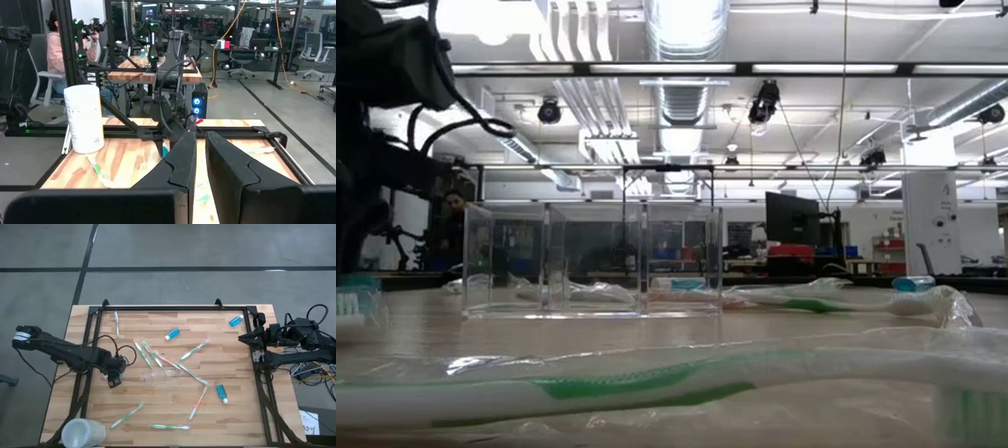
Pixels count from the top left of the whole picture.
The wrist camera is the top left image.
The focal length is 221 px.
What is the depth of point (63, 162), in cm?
68.4
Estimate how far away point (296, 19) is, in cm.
425.1
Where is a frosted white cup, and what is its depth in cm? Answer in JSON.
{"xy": [83, 117], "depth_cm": 68.7}
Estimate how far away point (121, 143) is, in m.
0.799
